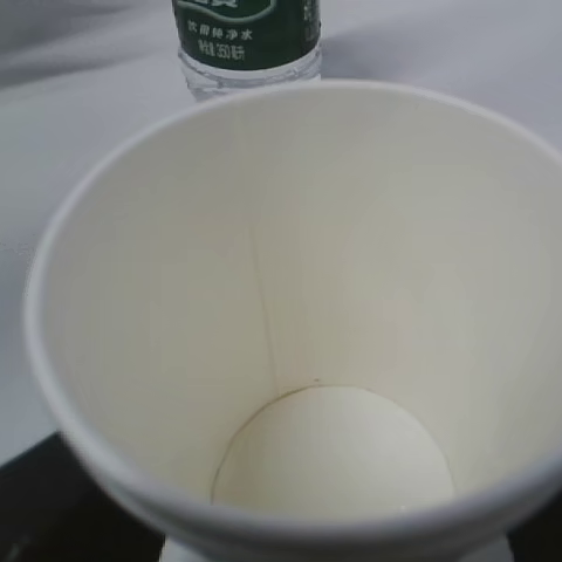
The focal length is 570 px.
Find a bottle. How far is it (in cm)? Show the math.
Location: (239, 43)
Opposite edges: (179, 49), (319, 49)
Apparent size = 319 - 179 = 140 px
Physical size ~ 6.2 cm
Distance = focal length * physical size / apparent size = 570 * 6.2 / 140 = 25.2 cm
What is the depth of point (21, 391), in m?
0.17
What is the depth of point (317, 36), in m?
0.26
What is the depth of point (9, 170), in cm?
26.1
